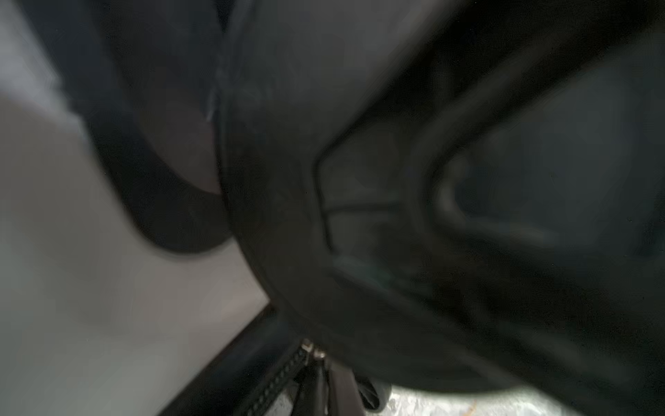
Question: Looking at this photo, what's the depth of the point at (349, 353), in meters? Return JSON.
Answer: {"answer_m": 0.082}

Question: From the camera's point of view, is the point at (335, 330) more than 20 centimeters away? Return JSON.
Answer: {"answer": false}

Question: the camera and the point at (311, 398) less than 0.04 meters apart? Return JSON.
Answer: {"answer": false}

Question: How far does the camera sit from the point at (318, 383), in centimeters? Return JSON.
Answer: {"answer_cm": 6.9}

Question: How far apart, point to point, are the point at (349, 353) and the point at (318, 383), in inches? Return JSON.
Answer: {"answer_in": 0.7}

